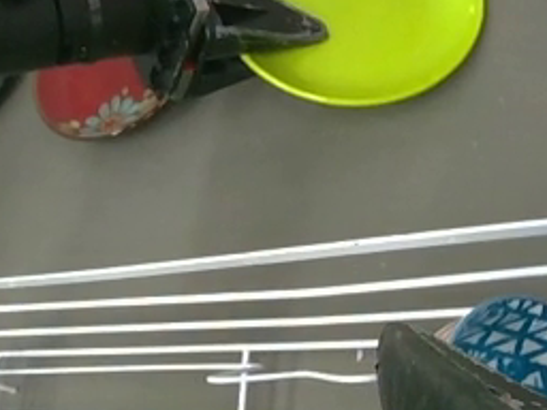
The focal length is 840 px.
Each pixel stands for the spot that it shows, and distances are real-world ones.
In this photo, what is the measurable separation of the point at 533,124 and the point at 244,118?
0.178 meters

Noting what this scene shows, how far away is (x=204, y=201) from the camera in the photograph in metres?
0.537

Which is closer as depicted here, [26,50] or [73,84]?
[26,50]

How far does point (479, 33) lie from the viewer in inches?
19.57

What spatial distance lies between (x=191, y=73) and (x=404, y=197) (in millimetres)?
137

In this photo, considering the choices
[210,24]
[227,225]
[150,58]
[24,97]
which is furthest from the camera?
[24,97]

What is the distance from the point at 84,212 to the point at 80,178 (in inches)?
1.20

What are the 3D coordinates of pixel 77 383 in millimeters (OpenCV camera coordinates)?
(-125, 114, 522)

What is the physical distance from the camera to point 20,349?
1.825 feet

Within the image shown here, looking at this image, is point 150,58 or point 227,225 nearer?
point 150,58

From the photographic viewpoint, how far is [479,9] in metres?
0.491

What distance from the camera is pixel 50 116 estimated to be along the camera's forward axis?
2.025 ft

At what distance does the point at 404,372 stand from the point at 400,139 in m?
0.362

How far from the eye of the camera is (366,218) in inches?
18.96

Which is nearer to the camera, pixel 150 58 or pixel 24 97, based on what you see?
pixel 150 58

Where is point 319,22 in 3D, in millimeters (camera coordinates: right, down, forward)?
(26, -108, 506)

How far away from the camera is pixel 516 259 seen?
435 mm

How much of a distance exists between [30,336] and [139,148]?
15.0cm

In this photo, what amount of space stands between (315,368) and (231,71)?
0.174 metres

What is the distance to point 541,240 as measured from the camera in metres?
0.434

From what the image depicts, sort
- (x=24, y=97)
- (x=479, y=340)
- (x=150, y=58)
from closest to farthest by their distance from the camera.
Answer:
(x=479, y=340) → (x=150, y=58) → (x=24, y=97)

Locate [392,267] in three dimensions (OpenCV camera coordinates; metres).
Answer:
(0.062, 0.034, 0.462)

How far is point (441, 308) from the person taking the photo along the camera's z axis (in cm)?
44.1
